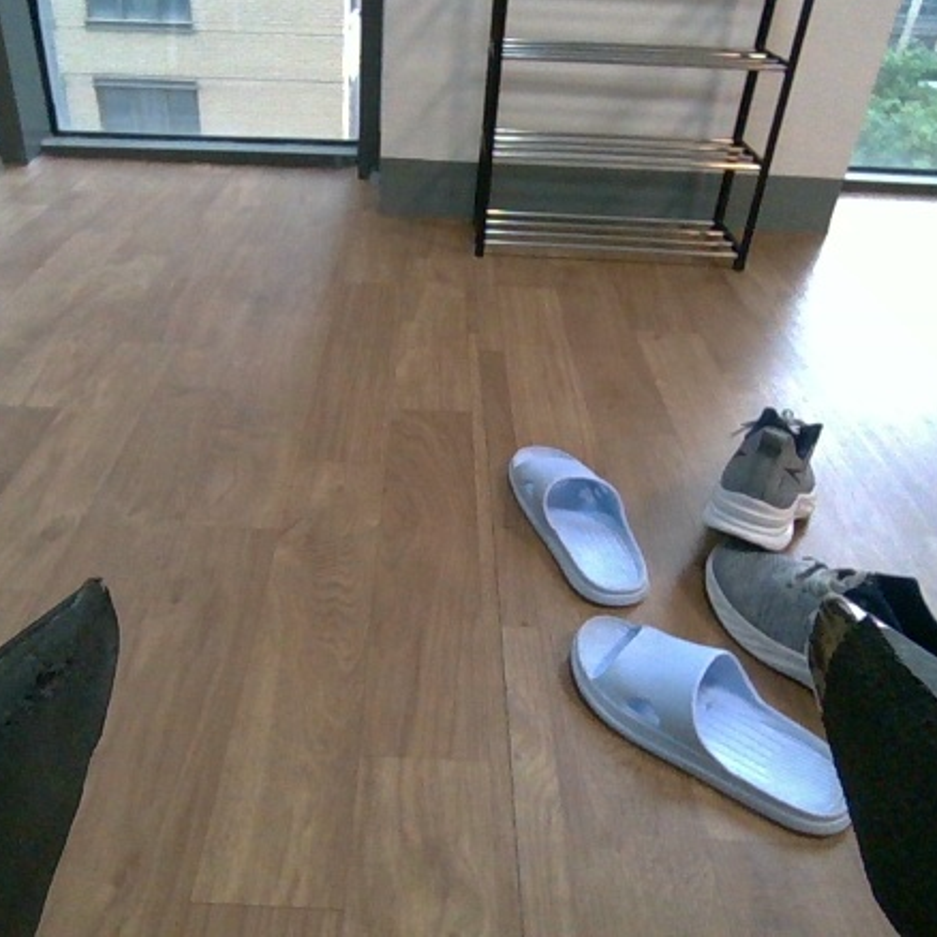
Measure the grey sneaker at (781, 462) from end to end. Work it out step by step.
Real size ≈ 13.8 cm
Opposite edges: (745, 537), (802, 422)
Size in pixels = √((802 - 745)² + (537 - 422)²) = 128 px
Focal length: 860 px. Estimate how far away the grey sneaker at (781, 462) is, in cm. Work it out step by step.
Distance from the camera = focal length × real size / size in pixels = 860 × 13.8 / 128 = 92.7 cm
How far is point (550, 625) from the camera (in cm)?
80.4
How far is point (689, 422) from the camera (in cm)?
109.9
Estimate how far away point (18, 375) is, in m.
1.199
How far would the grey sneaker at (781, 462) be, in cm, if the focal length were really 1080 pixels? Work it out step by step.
Distance from the camera = focal length × real size / size in pixels = 1080 × 13.8 / 128 = 116.4 cm
